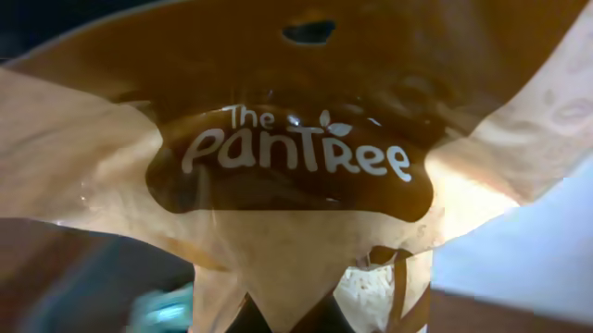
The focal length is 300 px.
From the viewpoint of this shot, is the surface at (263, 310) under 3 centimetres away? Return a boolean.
false
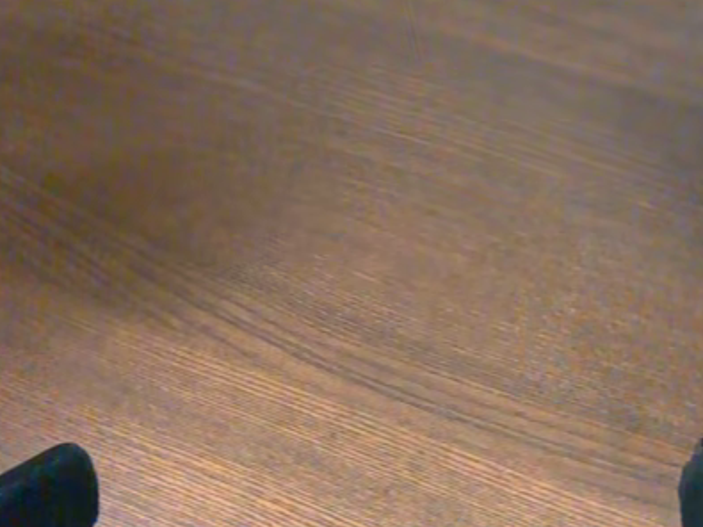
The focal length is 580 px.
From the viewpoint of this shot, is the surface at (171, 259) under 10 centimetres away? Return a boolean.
false
